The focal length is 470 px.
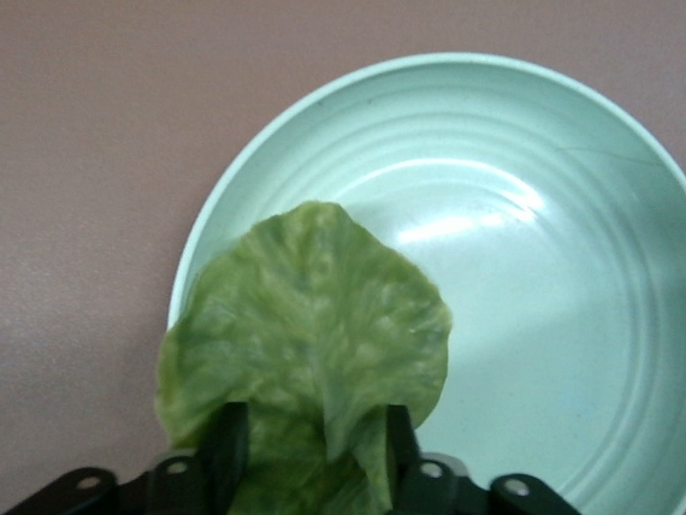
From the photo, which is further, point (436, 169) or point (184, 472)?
point (436, 169)

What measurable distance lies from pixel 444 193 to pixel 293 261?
6.8 centimetres

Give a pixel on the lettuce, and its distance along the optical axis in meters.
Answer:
[307, 321], 0.145 meters

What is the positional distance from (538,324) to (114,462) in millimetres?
168

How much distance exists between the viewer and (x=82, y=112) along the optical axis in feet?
0.559

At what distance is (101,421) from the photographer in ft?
0.551

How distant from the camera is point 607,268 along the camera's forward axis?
7.23 inches

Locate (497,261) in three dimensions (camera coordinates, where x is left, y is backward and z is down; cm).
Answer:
(-6.0, -18.1, 0.2)

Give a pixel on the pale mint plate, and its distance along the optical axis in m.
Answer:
(583, 274), 0.184 m

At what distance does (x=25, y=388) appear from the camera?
0.543 ft

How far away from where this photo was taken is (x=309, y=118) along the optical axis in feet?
0.501

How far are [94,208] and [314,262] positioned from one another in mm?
86

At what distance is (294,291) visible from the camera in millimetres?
146

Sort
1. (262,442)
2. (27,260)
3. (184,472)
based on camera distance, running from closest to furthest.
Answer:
(184,472)
(262,442)
(27,260)

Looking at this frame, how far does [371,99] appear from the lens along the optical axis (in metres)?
0.159

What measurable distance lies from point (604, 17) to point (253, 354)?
194 mm

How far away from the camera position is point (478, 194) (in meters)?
0.181

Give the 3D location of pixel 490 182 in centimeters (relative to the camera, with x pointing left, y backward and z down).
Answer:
(-5.7, -18.0, -2.9)

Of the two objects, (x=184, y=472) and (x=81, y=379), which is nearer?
(x=184, y=472)
